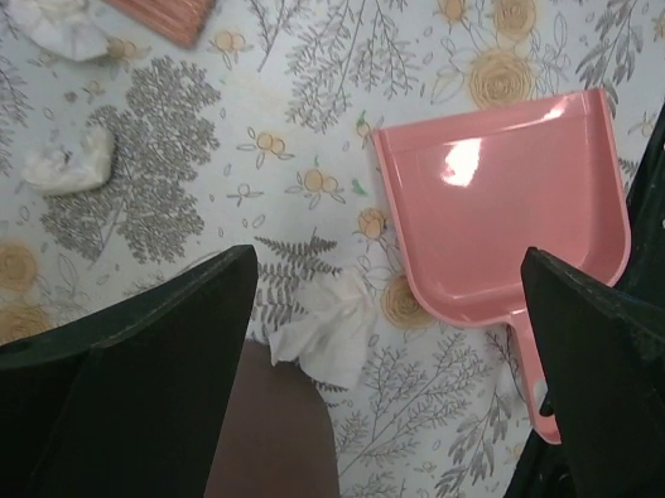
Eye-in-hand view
[request] If I tell the robot to shift its gripper leftward in the camera frame, will that help it reach the pink dustpan?
[reply] no
[request] Is the statement 'the pink dustpan is to the left of the gripper, as the camera sees it' false or true?
[reply] false
